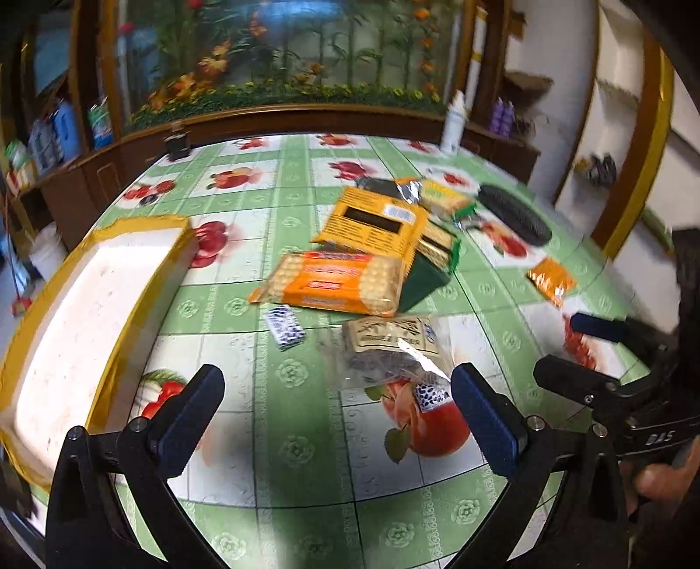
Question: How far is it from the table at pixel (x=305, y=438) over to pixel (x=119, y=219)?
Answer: 32.0 cm

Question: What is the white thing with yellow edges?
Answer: It is a shallow rectangular tray or box.

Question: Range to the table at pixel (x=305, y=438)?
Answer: 15.8 cm

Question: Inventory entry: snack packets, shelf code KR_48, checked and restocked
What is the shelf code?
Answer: The shelf code is KR_48.

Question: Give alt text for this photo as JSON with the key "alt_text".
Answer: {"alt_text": "Gripper jaws over a table with a green and white fruit-patterned tablecloth, scattered food packets and a white tray with yellow edges"}

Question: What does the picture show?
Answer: A black gripper reaches over a table with a fruit-patterned cover, where several colourful packets lie beside a shallow tray.

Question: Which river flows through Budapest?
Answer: The Danube

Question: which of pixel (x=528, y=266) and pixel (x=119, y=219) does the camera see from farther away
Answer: pixel (x=528, y=266)

